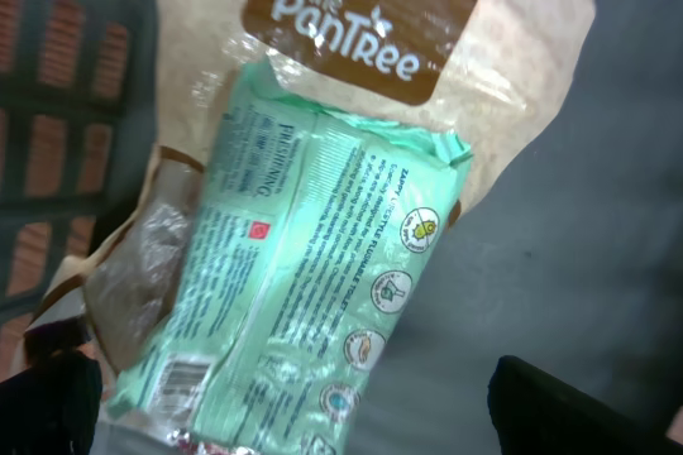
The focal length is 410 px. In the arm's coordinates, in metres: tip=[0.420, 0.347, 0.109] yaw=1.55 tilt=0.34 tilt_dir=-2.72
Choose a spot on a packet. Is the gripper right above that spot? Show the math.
Packet: at (334, 182)
Where the gripper would land: (299, 331)
Gap right in the picture: about 0.009 m
Gap up in the picture: about 0.043 m
Picture right, in the arm's axes = (cos(yaw), sin(yaw)) = (cos(1.55), sin(1.55)) = (0.021, 1.000)
Picture up, in the arm's axes = (-sin(yaw), cos(yaw)) = (-1.000, 0.021)
Move = gap right * picture right + gap up * picture up = 0.009 * (0.021, 1.000) + 0.043 * (-1.000, 0.021) = (-0.043, 0.010) m
Target = tip + move = (0.420, 0.347) + (-0.043, 0.010) = (0.377, 0.357) m
Distance to move = sqrt((-0.043)^2 + 0.010^2) = 0.044 m
Lined up (within 0.02 m)? 0.044 >= 0.02, so no
